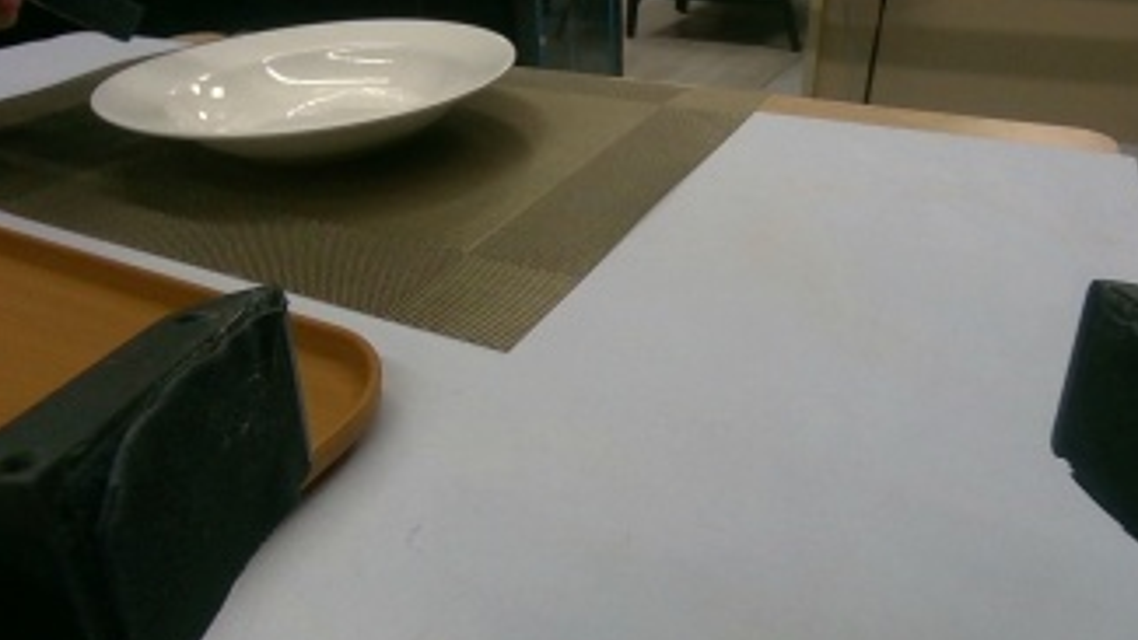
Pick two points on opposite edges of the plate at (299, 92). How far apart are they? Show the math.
Real size ≈ 18.3 cm
Edges: (104, 115), (501, 71)
Size in the image = √((501 − 104)² + (115 − 71)²) = 399 px
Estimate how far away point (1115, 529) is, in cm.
17.6
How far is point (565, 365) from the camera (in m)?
0.237
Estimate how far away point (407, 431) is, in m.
0.213
